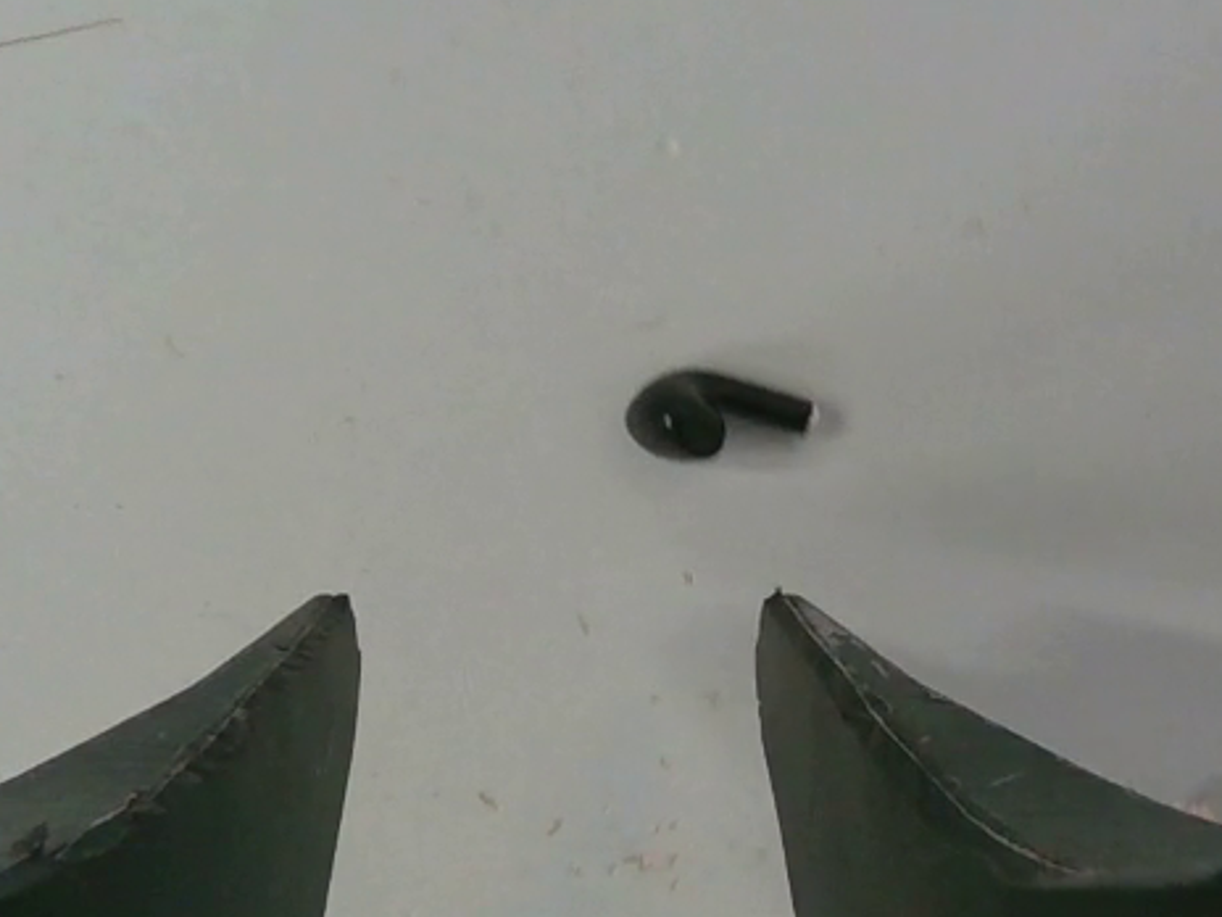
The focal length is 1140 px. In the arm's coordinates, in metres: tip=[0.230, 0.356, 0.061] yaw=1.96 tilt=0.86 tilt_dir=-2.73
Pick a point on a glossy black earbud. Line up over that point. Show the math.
Glossy black earbud: at (686, 407)
Where the gripper would land: (566, 581)
Error right in the image ≈ 0.020 m
Error up in the image ≈ 0.030 m
Image right, in the arm's axes = (cos(yaw), sin(yaw)) = (cos(1.96), sin(1.96)) = (-0.379, 0.925)
Image up, in the arm's axes = (-sin(yaw), cos(yaw)) = (-0.925, -0.379)
Move = error right · image right + error up · image up = 0.020 · (-0.379, 0.925) + 0.030 · (-0.925, -0.379) = (-0.035, 0.007) m
New position = tip + move = (0.230, 0.356) + (-0.035, 0.007) = (0.195, 0.363) m
Distance to move = √((-0.035)² + 0.007²) = 0.036 m
Already lined up (within 0.02 m)? 0.036 ≥ 0.02, so no
